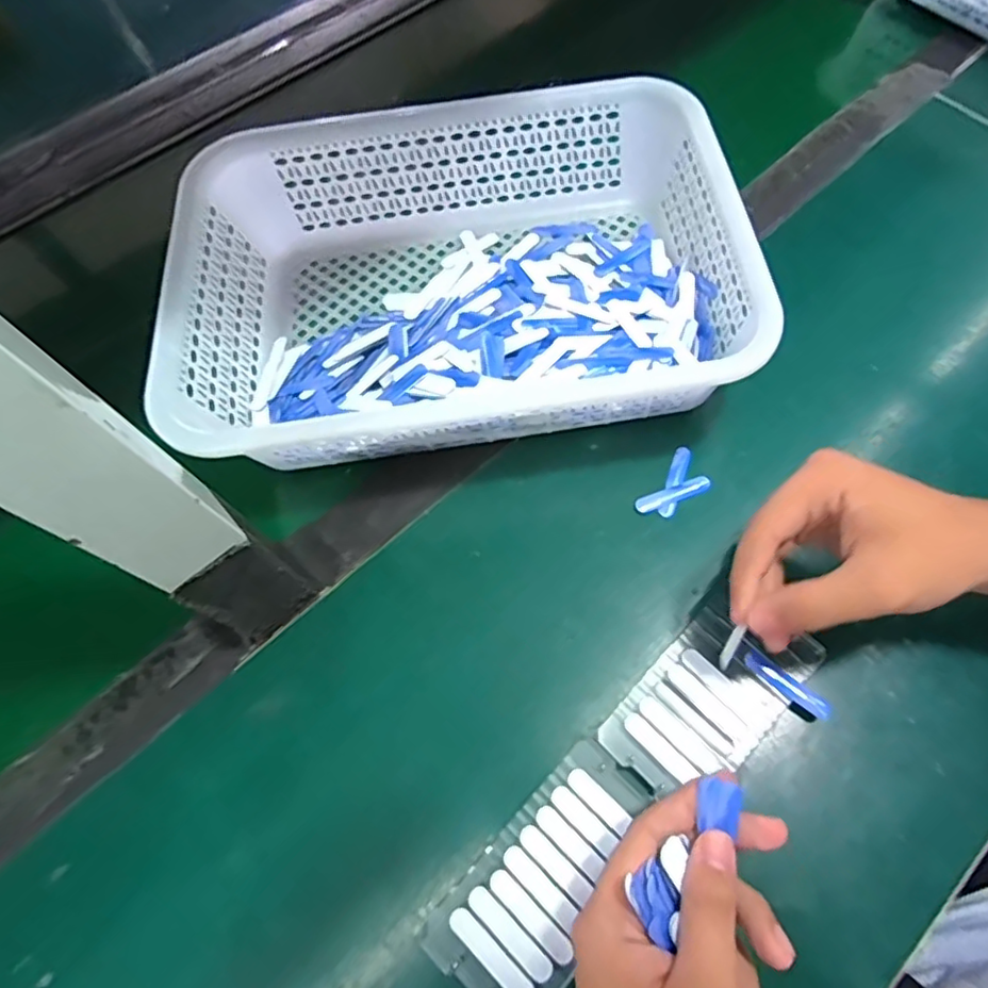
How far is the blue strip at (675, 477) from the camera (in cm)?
41.9
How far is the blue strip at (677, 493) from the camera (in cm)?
41.4
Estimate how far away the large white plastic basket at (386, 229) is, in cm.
44.0
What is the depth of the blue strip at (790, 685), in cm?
35.9
